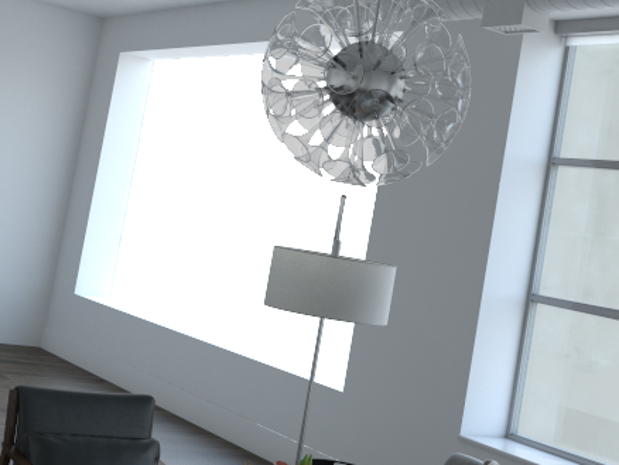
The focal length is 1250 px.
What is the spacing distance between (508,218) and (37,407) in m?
2.81

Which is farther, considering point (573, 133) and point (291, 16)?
point (573, 133)

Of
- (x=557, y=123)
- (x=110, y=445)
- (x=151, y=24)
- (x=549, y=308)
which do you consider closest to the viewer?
(x=110, y=445)

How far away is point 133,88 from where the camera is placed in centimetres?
1184

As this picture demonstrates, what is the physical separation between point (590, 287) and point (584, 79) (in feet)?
9.62

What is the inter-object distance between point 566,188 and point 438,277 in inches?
330

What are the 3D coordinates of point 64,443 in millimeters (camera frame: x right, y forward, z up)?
(-1001, 5272, -854)

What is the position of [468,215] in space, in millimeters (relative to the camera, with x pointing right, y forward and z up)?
(894, 7037, 97)

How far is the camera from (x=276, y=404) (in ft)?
27.8

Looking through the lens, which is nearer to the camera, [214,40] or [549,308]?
[214,40]

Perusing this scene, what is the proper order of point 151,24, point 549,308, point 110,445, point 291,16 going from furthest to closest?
1. point 549,308
2. point 151,24
3. point 110,445
4. point 291,16

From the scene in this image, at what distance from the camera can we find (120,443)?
5415 millimetres

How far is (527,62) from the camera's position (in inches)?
271

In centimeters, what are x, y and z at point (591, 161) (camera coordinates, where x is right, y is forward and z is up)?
(152, 672, 38)

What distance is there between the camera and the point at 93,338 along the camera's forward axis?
11.2 m

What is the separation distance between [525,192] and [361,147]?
3.75 metres

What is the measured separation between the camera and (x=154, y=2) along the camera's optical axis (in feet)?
34.9

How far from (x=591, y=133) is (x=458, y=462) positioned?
10502mm

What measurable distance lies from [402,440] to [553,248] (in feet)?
26.5

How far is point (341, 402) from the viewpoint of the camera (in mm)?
7840

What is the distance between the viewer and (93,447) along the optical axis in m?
5.33

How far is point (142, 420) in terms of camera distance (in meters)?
5.63

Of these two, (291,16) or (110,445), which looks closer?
(291,16)
